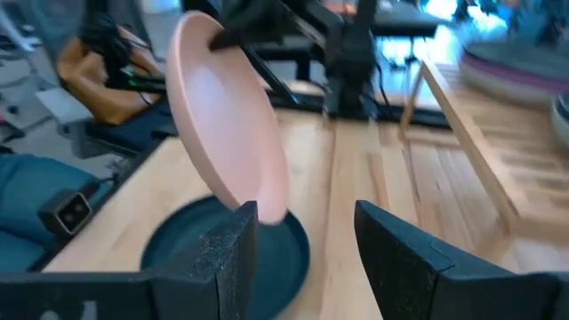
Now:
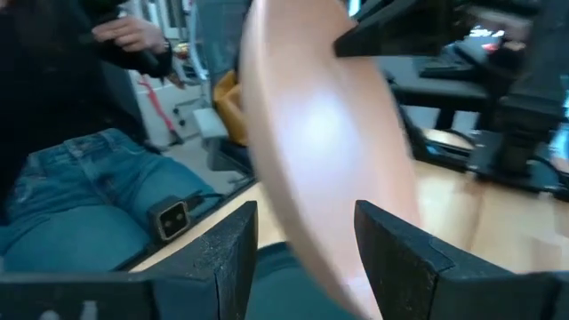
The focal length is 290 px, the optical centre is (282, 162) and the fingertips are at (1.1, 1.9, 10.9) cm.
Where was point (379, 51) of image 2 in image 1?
[240, 42]
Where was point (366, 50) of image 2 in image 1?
[232, 43]
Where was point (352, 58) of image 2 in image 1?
[223, 49]
